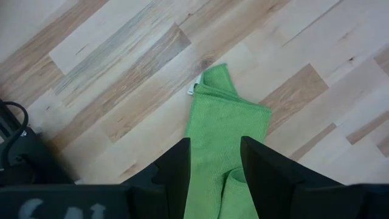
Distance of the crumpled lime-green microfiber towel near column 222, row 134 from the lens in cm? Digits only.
27.8
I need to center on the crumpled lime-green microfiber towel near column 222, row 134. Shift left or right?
right
